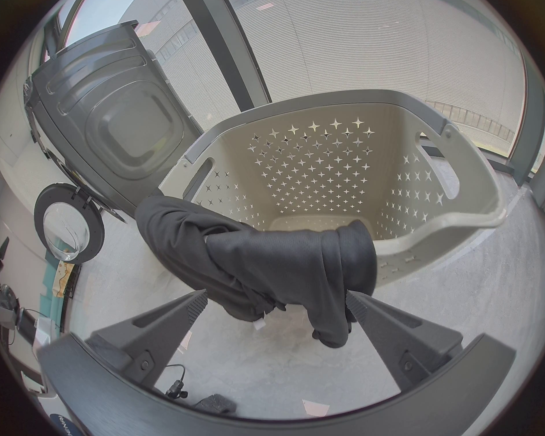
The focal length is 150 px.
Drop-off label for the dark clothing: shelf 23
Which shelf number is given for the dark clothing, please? The dark clothing should go to shelf 23.
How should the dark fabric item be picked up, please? Pinch a fold and lift gently.
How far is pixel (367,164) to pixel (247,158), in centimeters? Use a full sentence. The 3D distance between pixel (367,164) and pixel (247,158) comes to 26.7 cm.
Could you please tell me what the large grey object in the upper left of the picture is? A washing machine or dryer.
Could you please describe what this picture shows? A gripper is at a dark piece of clothing draped over the edge of an empty light-colored laundry basket, with a grey front-loading machine and large windows behind it.
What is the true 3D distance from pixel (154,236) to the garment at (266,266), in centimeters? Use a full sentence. The direct distance between pixel (154,236) and the garment at (266,266) works out to 11.7 cm.
